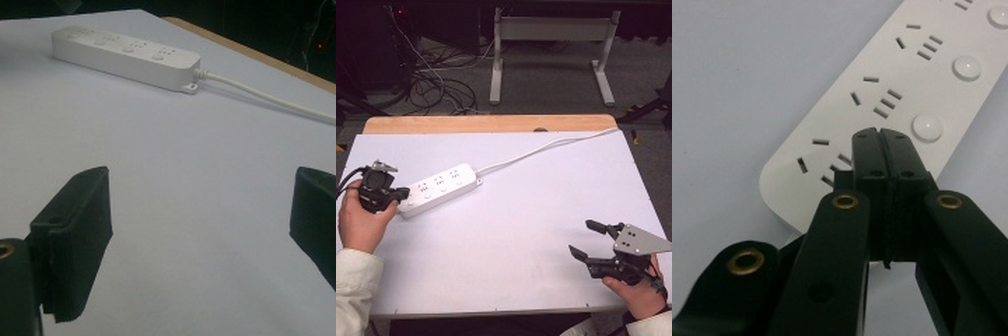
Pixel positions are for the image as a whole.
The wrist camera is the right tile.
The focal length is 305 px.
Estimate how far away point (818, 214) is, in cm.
7.4
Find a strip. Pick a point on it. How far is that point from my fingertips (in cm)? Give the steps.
Where the fingertips would meet: at (870, 155), depth ≈ 10.8 cm
Strip: at (924, 77), depth ≈ 16.2 cm
Forward = object depth - fingertip depth = 16.2 - 10.8 = 5.4 cm
Right of the fingertips ≈ 3.1 cm
Down from the fingertips ≈ -4.4 cm
Straight-line distance = √(forward² + right² + down²) = √(5.4² + 3.1² + (-4.4)²) = 7.6 cm
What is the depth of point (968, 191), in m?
0.173
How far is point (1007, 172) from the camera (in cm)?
17.7
